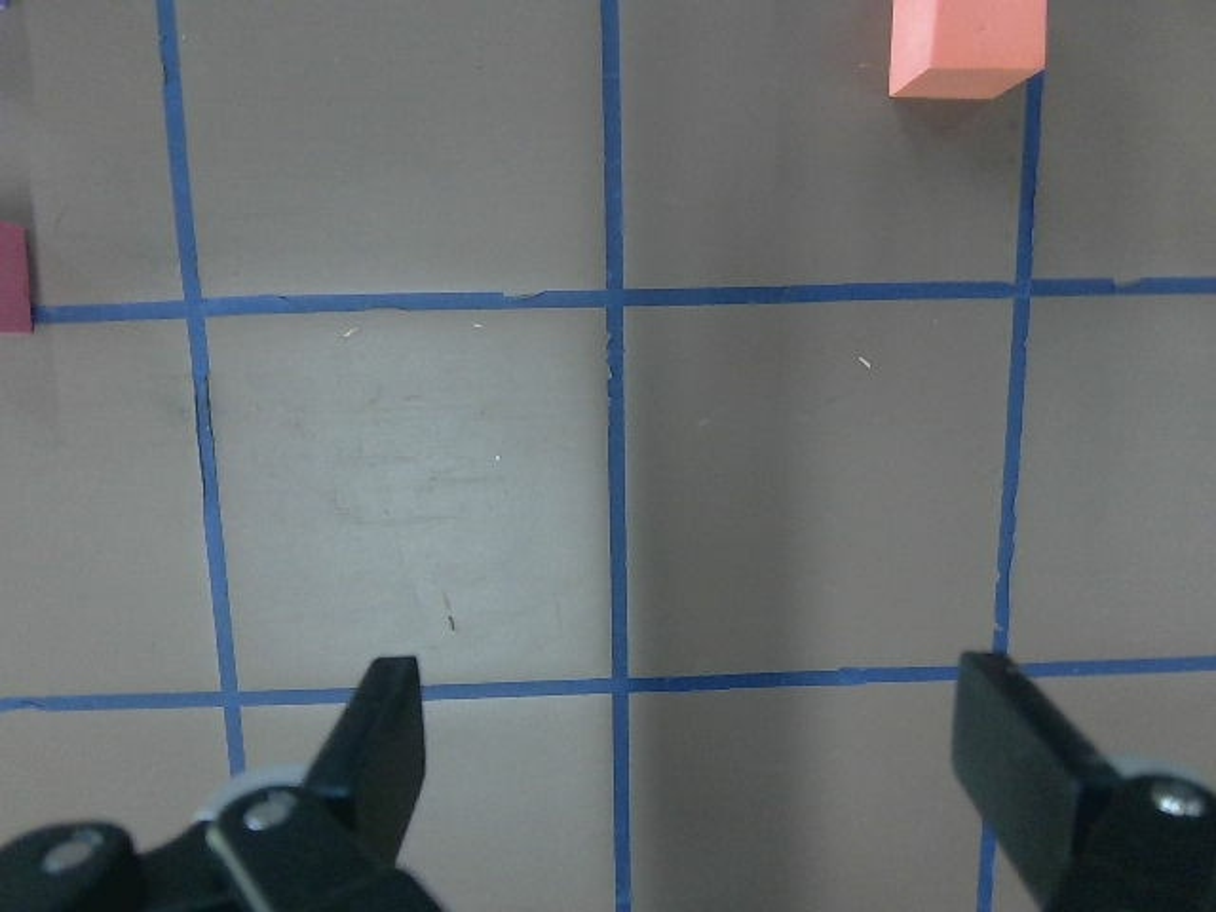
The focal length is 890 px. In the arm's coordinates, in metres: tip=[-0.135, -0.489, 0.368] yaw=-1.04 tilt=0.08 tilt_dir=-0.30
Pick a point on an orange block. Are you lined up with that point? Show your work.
Orange block: pixel (956, 48)
Going straight down, the gripper lands at: (620, 422)
Gap right in the image: about 0.168 m
Gap up in the image: about 0.193 m
Image right, in the arm's axes = (cos(yaw), sin(yaw)) = (cos(-1.04), sin(-1.04)) = (0.506, -0.862)
Image up, in the arm's axes = (-sin(yaw), cos(yaw)) = (0.862, 0.506)
Move = gap right * image right + gap up * image up = 0.168 * (0.506, -0.862) + 0.193 * (0.862, 0.506) = (0.251, -0.047) m
Goal = tip + move = (-0.135, -0.489) + (0.251, -0.047) = (0.116, -0.536) m
Length of the move = sqrt(0.251^2 + (-0.047)^2) = 0.255 m
Lined up (within 0.02 m)? 0.255 >= 0.02, so no
